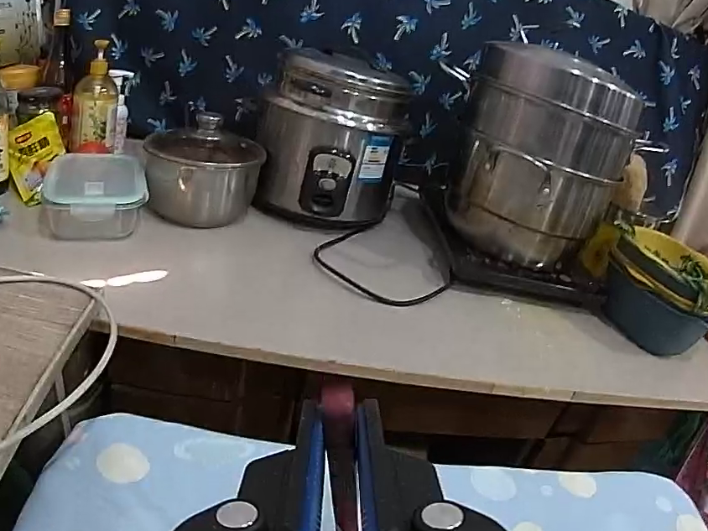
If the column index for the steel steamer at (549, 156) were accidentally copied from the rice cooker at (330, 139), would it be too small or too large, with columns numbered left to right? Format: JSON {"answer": "too small"}
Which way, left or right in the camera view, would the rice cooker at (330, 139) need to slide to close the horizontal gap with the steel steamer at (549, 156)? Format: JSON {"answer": "right"}
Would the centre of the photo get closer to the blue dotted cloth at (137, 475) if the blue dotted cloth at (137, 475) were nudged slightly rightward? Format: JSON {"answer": "yes"}
